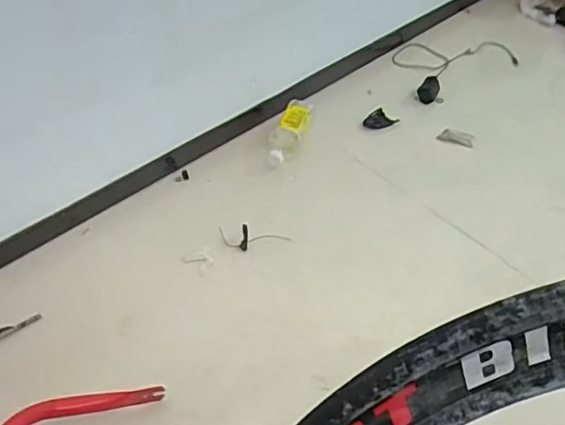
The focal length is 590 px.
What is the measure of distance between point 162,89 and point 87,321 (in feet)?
1.428

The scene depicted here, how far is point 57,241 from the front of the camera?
3.389 feet

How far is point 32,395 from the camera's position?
87.2 cm

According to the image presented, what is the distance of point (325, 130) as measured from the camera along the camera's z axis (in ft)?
3.955

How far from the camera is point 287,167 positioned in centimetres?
115.1

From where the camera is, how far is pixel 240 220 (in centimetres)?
104.0

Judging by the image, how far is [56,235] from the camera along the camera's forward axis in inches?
40.50

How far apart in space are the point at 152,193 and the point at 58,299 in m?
0.267

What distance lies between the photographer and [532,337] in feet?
0.615

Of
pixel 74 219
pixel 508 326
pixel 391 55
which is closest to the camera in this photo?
pixel 508 326

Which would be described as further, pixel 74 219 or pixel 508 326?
pixel 74 219

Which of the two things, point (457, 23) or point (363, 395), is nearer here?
point (363, 395)

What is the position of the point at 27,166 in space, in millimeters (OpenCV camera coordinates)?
(-337, -60, 775)

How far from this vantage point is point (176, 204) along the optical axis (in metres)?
1.113

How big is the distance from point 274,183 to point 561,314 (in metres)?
0.963

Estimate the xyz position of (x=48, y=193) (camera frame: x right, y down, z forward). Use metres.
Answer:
(-0.363, -0.029, 0.913)

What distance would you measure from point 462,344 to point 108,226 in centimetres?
95.3

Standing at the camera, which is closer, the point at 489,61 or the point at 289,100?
the point at 289,100

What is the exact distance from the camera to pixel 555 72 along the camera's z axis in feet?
4.562

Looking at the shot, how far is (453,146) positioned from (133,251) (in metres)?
0.663

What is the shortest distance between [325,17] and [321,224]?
0.453 m

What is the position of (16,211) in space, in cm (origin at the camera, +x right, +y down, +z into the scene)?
(-39.7, -0.2, 87.8)

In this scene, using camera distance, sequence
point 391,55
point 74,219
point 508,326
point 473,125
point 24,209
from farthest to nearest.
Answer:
point 391,55 → point 473,125 → point 74,219 → point 24,209 → point 508,326
